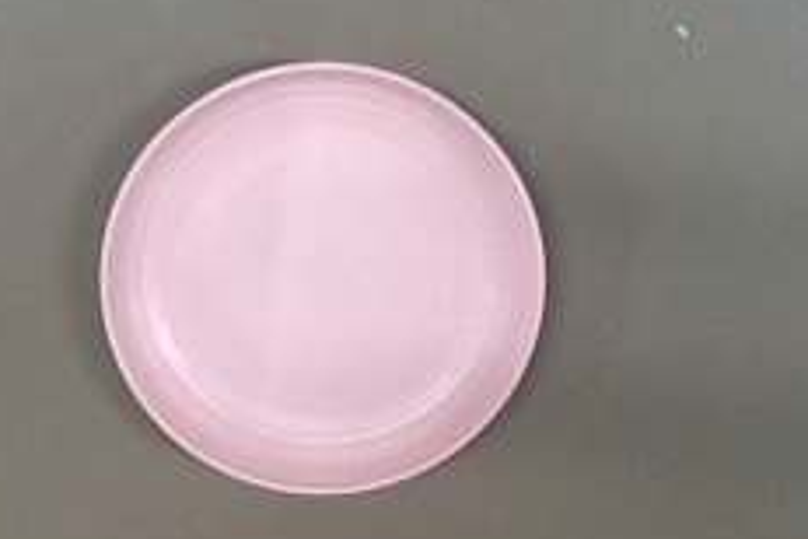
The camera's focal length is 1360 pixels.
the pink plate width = 20.4cm
